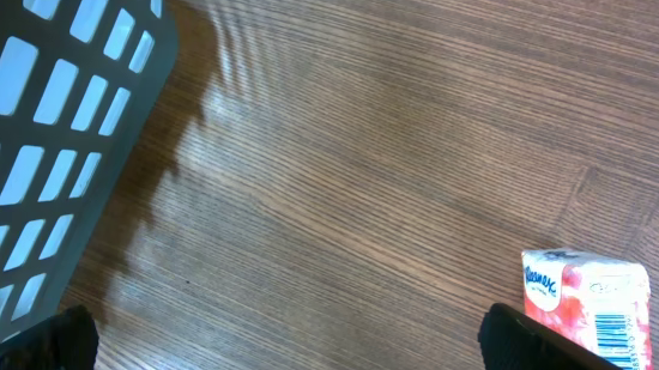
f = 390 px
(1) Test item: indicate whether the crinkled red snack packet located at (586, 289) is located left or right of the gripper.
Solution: right
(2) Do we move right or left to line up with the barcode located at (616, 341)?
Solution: right
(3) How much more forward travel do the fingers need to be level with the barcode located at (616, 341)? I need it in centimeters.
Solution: 4.5
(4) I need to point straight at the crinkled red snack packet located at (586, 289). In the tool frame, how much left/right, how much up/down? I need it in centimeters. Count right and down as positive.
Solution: (12.6, 3.7)
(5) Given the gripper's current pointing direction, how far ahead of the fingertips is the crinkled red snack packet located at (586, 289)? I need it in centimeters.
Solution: 5.7
